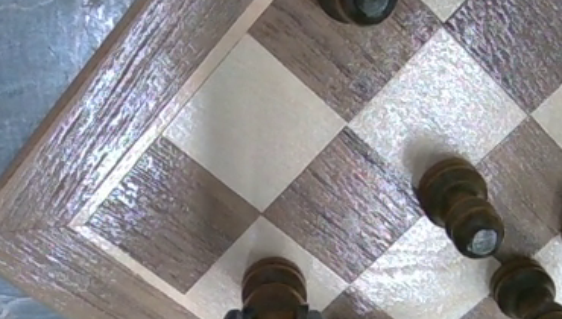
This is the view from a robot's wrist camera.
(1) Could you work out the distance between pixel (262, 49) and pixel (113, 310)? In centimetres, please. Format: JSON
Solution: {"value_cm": 7.7}
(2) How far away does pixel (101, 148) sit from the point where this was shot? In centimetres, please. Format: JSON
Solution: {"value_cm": 15.2}
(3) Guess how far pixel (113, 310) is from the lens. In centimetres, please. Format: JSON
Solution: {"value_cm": 16.6}
